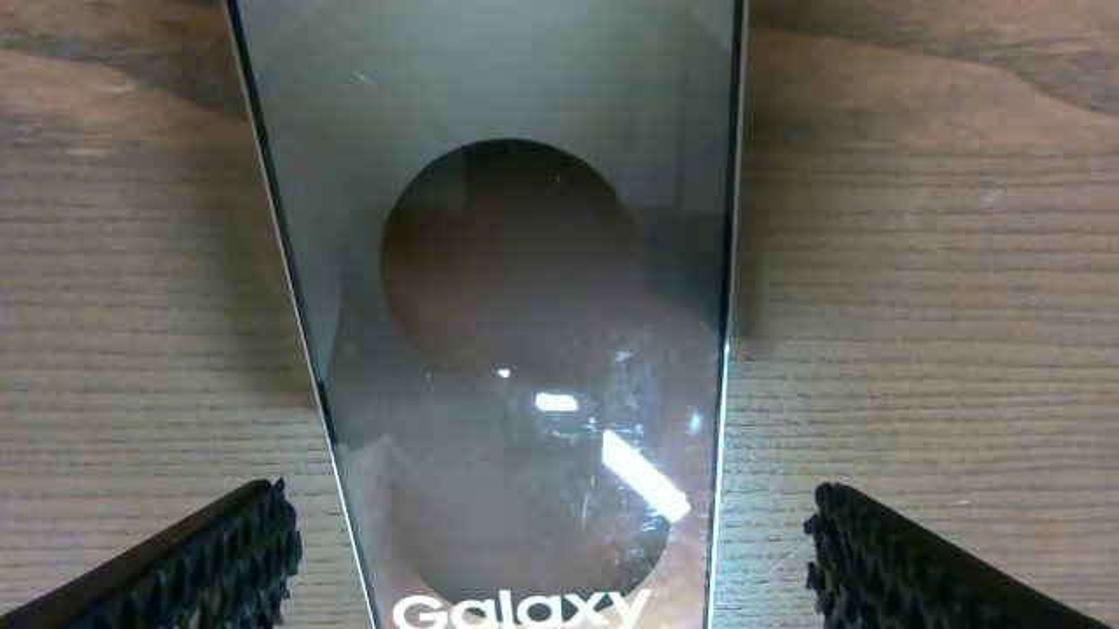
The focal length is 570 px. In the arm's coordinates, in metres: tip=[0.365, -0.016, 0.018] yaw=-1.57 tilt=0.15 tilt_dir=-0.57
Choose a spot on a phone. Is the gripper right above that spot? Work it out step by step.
Phone: at (523, 262)
Going straight down, the gripper lands at: (550, 435)
Offset right in the picture ≈ -0.005 m
Offset up in the picture ≈ 0.038 m
Picture right, in the arm's axes = (cos(yaw), sin(yaw)) = (cos(-1.57), sin(-1.57)) = (0.001, -1.000)
Picture up, in the arm's axes = (-sin(yaw), cos(yaw)) = (1.000, 0.001)
Move = offset right · picture right + offset up · picture up = -0.005 · (0.001, -1.000) + 0.038 · (1.000, 0.001) = (0.038, 0.005) m
New position = tip + move = (0.365, -0.016) + (0.038, 0.005) = (0.403, -0.011) m
Length of the move = √(0.038² + 0.005²) = 0.038 m
Lined up (within 0.02 m)? 0.038 ≥ 0.02, so no
